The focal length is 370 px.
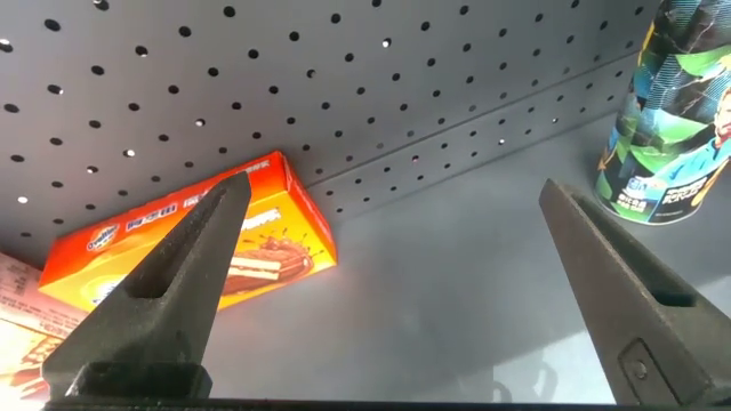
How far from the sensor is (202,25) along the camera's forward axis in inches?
7.35

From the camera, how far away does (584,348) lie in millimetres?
229

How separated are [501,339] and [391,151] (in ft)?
0.501

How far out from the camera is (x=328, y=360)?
262 millimetres

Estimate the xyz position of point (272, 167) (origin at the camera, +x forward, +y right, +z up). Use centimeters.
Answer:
(24.1, -6.0, 2.8)

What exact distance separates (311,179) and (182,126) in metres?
0.095

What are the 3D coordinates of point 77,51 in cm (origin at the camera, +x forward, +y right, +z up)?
(17.9, -14.0, 7.7)

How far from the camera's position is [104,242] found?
239mm

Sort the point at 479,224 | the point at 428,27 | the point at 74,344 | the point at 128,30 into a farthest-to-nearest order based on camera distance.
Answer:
the point at 479,224 > the point at 428,27 > the point at 128,30 > the point at 74,344

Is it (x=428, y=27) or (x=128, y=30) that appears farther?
(x=428, y=27)

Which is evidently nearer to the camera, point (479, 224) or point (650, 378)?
point (650, 378)

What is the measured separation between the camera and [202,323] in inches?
3.70

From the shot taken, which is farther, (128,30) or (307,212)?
(307,212)

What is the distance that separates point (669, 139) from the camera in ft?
0.669

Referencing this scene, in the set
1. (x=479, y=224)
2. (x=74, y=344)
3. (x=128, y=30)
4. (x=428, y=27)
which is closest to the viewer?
(x=74, y=344)

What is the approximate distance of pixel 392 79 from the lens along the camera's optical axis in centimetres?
24.4

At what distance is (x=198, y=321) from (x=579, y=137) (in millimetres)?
333

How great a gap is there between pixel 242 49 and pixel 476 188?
209 mm

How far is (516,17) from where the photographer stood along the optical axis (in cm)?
23.4

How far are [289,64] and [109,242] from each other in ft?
0.530

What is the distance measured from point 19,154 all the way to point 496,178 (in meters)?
0.324

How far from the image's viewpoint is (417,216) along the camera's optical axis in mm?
313

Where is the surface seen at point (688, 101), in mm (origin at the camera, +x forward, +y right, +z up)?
(185, 160, 54)
